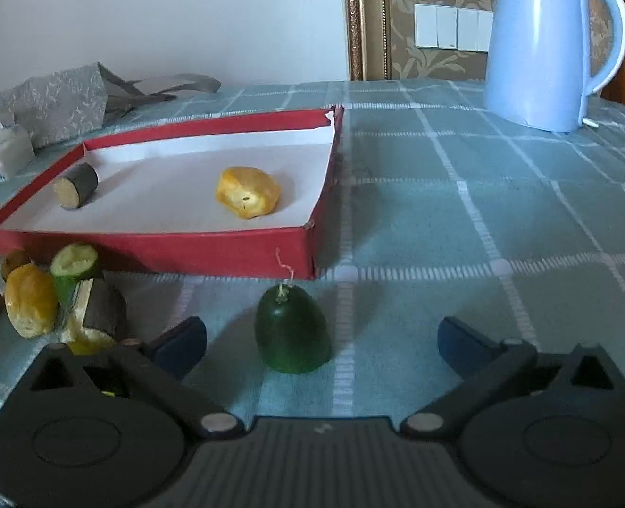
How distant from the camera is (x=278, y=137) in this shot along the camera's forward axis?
0.327m

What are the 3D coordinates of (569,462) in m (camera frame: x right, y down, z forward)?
(0.041, 0.035, 0.038)

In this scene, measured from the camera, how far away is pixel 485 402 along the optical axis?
0.209ft

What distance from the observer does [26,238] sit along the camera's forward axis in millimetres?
204

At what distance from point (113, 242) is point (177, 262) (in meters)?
0.043

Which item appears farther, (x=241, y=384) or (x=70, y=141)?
(x=70, y=141)

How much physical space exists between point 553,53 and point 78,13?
3.368 feet

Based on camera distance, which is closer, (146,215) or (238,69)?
(146,215)

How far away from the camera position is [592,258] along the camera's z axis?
0.177m

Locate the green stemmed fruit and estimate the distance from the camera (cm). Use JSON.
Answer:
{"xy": [293, 335], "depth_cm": 13.4}

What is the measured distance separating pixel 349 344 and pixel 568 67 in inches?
16.96

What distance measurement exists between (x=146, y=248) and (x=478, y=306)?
0.184 m

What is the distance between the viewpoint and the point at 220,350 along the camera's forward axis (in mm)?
160

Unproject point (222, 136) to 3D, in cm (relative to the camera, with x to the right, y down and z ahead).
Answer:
(-9.2, -11.8, 33.5)

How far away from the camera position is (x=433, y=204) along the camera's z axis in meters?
0.240

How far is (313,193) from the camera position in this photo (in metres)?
0.255

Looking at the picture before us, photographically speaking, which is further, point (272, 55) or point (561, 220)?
point (272, 55)

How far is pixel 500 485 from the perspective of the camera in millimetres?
39
